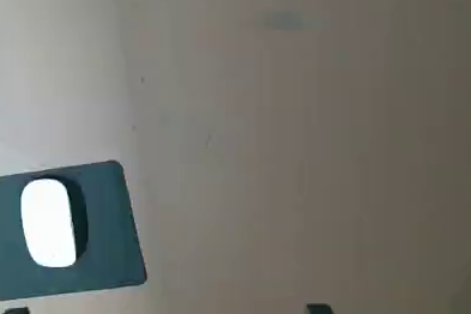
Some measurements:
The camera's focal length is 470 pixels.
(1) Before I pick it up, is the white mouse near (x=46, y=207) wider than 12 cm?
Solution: Nope.
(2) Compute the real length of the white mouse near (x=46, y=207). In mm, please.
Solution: Roughly 109 mm.
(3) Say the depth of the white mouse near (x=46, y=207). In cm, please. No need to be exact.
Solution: Roughly 54 cm.
